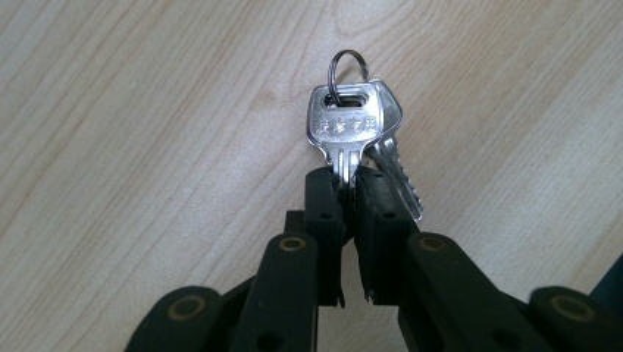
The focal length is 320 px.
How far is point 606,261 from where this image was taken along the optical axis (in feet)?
0.37

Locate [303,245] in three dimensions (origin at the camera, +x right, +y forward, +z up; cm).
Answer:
(-0.2, 7.1, -1.6)

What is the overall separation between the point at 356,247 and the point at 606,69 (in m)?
0.11

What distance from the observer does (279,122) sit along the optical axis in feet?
0.38

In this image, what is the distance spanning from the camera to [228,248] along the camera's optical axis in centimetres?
11.6

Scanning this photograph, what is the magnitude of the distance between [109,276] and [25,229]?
0.119 feet

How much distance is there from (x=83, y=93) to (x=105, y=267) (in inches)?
2.57

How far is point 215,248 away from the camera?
117mm

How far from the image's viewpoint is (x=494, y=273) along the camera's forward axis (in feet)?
0.37

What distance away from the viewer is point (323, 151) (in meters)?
0.09

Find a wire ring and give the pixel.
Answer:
(332, 74)

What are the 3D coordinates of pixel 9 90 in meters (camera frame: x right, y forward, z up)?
(-0.112, 0.118, 0.032)

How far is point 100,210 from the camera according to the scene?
117 mm

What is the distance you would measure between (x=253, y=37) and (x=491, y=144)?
0.09 m

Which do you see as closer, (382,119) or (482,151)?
(382,119)

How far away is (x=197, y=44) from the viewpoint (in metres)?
0.12

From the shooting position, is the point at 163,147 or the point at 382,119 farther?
the point at 163,147
